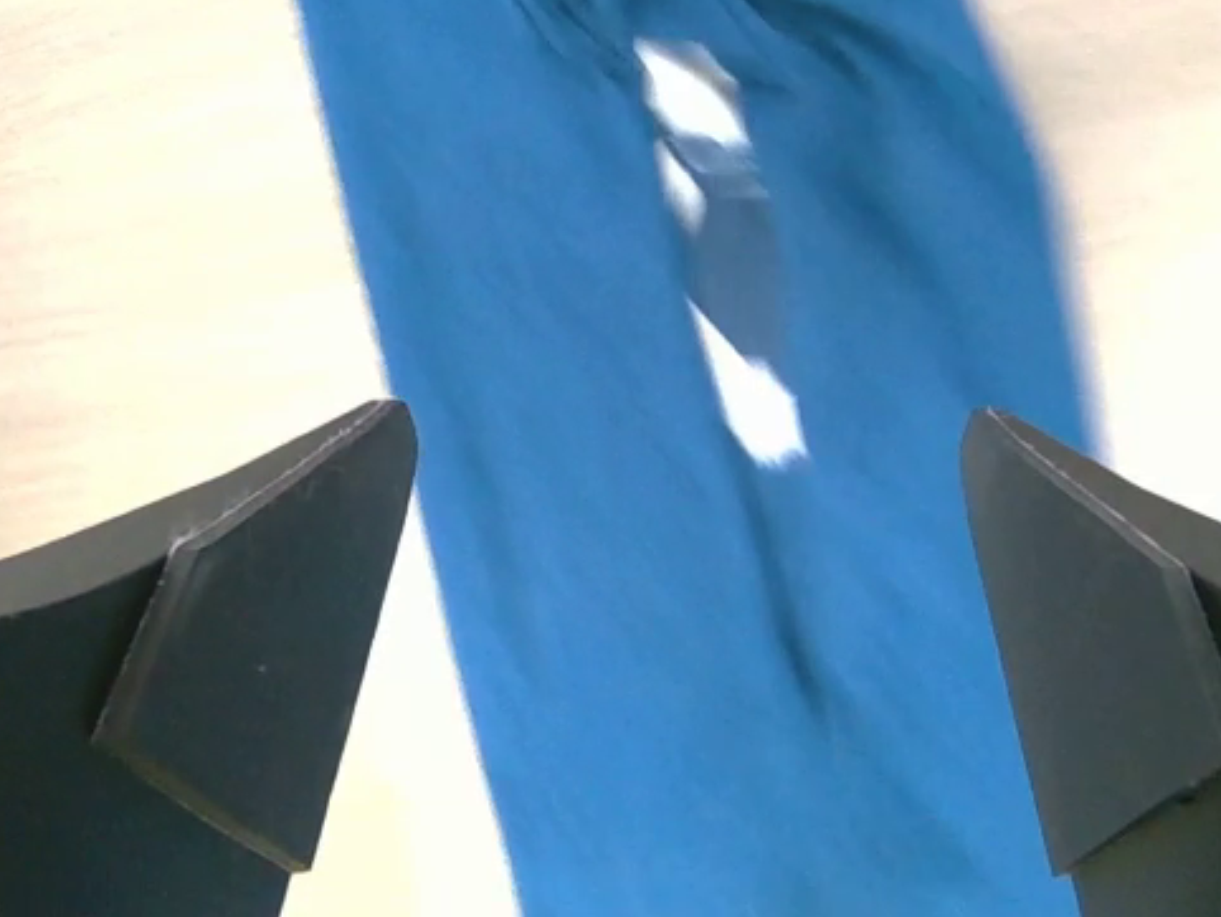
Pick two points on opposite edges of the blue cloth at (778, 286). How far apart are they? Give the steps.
Actual span: about 21.4 cm
Opposite edges: (394, 377), (1048, 223)
Span in the image = sqrt((1048 - 394)^2 + (377 - 223)^2) = 672 px
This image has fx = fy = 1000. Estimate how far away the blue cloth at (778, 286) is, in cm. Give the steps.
Distance = focal length * actual span / span in the image = 1000 * 21.4 / 672 = 31.8 cm
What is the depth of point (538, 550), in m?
0.328
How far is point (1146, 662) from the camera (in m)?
0.090
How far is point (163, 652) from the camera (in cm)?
8.2
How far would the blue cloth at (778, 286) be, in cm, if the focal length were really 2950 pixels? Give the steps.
Distance = focal length * actual span / span in the image = 2950 * 21.4 / 672 = 93.9 cm
